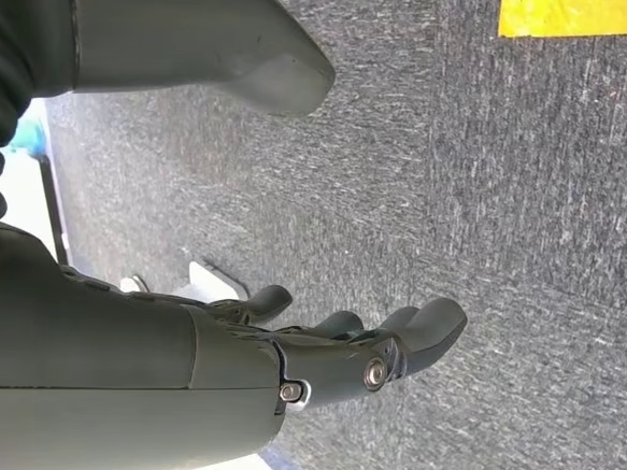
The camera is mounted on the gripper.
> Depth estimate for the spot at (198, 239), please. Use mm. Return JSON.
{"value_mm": 1621}
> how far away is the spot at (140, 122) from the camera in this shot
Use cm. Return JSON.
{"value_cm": 183.4}
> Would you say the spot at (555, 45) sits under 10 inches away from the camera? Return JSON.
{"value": false}
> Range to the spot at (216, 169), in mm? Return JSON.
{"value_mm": 1402}
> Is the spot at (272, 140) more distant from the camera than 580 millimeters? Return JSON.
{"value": true}
